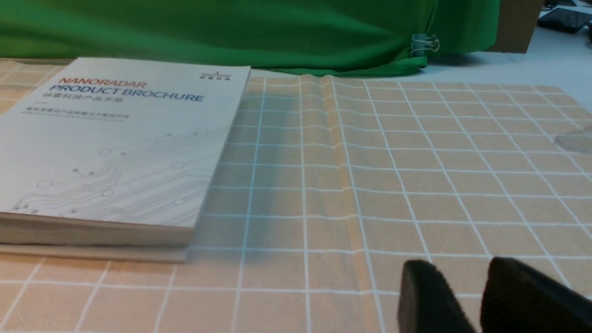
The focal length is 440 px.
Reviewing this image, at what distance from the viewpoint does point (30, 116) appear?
395 mm

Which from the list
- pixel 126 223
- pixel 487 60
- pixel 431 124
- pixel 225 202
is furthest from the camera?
pixel 487 60

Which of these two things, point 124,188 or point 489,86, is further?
point 489,86

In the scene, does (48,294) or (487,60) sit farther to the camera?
(487,60)

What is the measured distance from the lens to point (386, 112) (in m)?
0.520

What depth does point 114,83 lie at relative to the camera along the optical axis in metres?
0.457

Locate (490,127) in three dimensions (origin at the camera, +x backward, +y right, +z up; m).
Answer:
(-0.494, 0.219, 0.044)

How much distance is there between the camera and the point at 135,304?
0.919 feet

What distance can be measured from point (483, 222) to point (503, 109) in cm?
23.0

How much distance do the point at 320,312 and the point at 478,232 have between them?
15.4 centimetres

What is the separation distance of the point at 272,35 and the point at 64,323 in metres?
0.422

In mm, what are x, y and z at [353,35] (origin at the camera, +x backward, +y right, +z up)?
(-582, 75, 172)

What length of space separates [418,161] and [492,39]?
29.2cm

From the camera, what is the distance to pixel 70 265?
0.304m

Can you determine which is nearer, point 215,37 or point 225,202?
point 225,202

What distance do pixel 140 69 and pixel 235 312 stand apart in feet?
1.050

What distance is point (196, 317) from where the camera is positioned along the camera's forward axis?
27.3cm

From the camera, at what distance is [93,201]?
0.974 feet

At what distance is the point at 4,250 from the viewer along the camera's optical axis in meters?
0.309

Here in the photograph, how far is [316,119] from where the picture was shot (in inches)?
19.64

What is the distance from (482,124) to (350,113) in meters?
0.151

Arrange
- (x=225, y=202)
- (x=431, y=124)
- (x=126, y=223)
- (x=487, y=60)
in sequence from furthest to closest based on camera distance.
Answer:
(x=487, y=60)
(x=431, y=124)
(x=225, y=202)
(x=126, y=223)

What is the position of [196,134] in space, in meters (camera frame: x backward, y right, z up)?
(-0.377, -0.085, 0.027)
